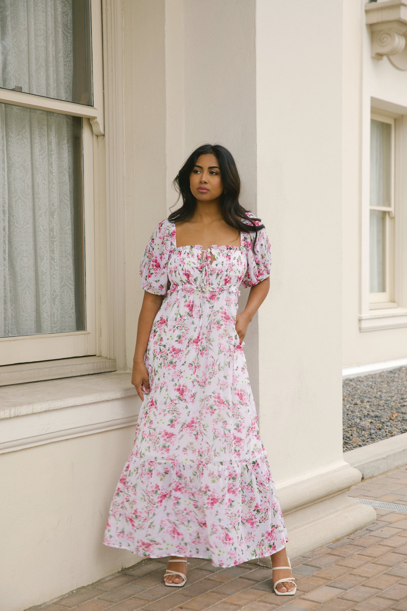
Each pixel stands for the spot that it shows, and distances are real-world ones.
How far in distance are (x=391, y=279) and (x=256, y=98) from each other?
5.96 meters

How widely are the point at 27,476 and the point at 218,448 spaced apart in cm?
75

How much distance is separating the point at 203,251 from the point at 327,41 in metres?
1.47

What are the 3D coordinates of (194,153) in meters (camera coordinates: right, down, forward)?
(-0.04, -0.65, 2.80)

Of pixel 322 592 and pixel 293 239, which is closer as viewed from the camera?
pixel 322 592

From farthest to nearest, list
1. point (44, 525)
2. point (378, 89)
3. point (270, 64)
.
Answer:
point (378, 89) → point (270, 64) → point (44, 525)

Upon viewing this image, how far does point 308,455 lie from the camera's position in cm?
337

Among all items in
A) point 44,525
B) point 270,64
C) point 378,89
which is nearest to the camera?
point 44,525

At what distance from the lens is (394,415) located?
5.93m

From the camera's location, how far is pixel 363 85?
7.25 metres

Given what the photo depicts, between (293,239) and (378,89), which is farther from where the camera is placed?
(378,89)

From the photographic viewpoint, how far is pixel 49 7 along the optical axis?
121 inches

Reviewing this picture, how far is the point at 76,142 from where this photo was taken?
10.5 feet

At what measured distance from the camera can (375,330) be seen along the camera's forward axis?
7742mm

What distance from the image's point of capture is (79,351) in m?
3.20

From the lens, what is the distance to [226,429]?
264 centimetres

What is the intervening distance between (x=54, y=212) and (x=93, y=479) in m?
1.26

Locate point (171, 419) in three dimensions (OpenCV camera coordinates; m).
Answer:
(-0.13, 0.47, 2.72)

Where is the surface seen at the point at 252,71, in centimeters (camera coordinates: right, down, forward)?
(22, -106, 299)

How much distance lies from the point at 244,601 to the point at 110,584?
582 mm

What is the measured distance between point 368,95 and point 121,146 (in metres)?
4.92

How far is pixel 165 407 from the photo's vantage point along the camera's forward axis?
2.73 meters
